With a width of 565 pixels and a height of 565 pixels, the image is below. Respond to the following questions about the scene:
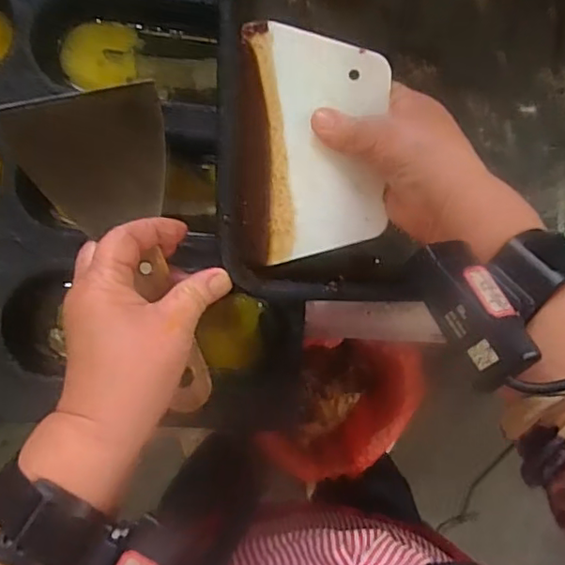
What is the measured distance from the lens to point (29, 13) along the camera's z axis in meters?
0.39

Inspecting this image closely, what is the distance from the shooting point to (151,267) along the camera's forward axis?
349 millimetres

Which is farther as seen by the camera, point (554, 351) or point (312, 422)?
point (312, 422)

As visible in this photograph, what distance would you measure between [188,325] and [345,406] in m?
0.72

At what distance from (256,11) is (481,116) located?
0.592ft

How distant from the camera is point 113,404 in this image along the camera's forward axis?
0.949ft

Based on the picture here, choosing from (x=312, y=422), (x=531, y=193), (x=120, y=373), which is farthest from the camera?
(x=312, y=422)

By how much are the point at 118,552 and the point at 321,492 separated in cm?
88.1

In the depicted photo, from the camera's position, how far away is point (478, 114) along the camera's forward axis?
0.42 metres

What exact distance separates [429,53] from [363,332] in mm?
217

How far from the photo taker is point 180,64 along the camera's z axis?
1.426ft

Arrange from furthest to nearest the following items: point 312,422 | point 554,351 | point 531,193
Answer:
point 312,422, point 531,193, point 554,351

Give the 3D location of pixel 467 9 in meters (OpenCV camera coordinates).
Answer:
(0.139, -0.205, 0.424)

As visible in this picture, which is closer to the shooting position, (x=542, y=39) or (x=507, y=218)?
(x=507, y=218)

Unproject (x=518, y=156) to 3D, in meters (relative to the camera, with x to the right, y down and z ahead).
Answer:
(0.179, -0.096, 0.429)

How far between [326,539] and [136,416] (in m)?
0.19

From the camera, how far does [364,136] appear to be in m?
0.34

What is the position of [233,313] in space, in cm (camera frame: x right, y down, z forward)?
(-3.6, 2.3, 43.6)

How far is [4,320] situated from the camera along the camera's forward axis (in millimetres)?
390

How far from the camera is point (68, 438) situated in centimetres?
28.4

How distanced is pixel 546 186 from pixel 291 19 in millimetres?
228

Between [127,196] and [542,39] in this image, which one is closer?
[127,196]

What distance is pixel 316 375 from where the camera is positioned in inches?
39.62
